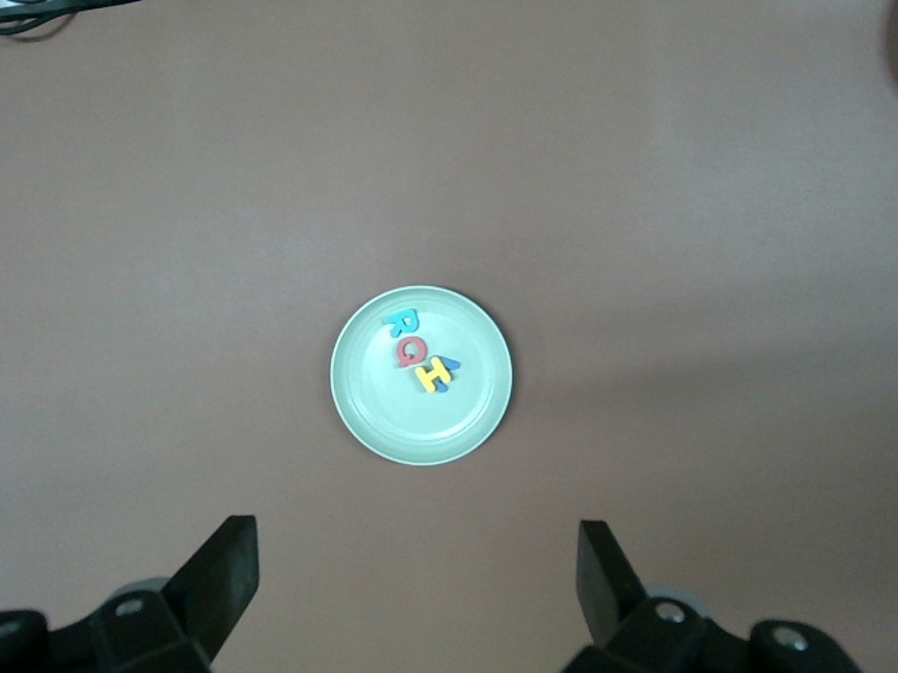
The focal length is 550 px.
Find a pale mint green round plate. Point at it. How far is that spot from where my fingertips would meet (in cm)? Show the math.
Where the fingertips would meet: at (419, 547), depth ~ 16.4 cm
Pale mint green round plate: at (407, 424), depth ~ 62.1 cm
Forward = object depth - fingertip depth = 62.1 - 16.4 = 45.7 cm
Right of the fingertips ~ -4.2 cm
Down from the fingertips ~ 3.1 cm
Straight-line distance = sqrt(forward**2 + right**2 + down**2) = sqrt(45.7**2 + (-4.2)**2 + 3.1**2) = 46.0 cm
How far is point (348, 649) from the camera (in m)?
0.656
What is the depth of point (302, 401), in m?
0.627
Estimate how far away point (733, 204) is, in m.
0.596
